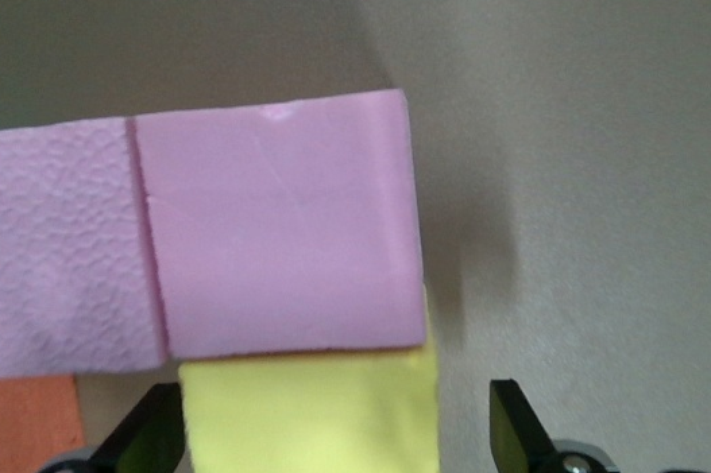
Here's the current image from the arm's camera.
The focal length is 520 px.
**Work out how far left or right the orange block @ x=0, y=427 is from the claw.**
Left: 0.105 m.

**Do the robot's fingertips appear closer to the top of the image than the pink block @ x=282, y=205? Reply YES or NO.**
NO.

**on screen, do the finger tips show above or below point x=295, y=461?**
Above.

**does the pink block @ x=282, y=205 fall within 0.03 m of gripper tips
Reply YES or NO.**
NO.

